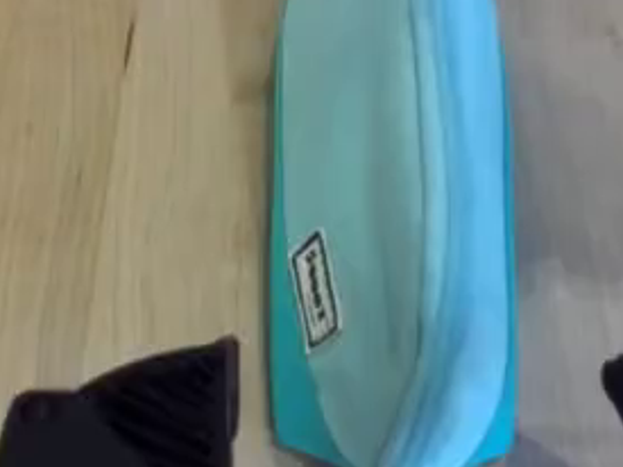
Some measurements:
deeper of point [567, 116] and point [248, 341]:
point [567, 116]
point [184, 159] depth value:
0.319 m
point [429, 227] z-depth:
0.198 m
deeper of point [454, 51] and point [540, 255]:
point [540, 255]
distance camera to point [547, 400]:
0.284 m
